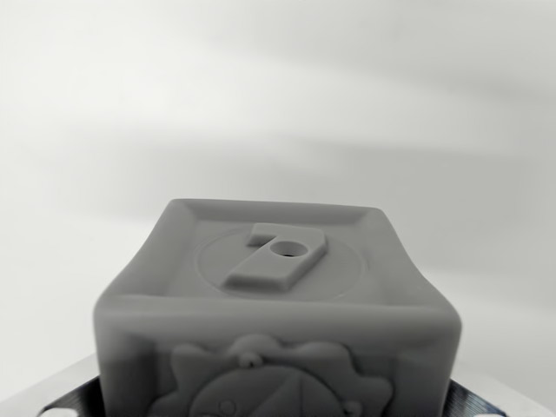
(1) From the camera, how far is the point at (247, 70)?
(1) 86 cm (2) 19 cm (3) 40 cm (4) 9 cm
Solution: (2)
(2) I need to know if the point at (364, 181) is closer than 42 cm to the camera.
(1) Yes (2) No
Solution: (1)
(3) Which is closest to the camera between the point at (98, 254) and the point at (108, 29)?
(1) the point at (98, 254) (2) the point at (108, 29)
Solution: (2)
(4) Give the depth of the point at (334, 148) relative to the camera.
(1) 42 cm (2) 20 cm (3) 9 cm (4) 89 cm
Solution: (2)
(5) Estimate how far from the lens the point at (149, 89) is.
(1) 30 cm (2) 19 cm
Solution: (2)
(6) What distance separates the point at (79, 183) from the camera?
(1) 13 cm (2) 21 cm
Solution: (2)
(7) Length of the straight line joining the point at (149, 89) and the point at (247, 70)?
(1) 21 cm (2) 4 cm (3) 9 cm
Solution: (2)
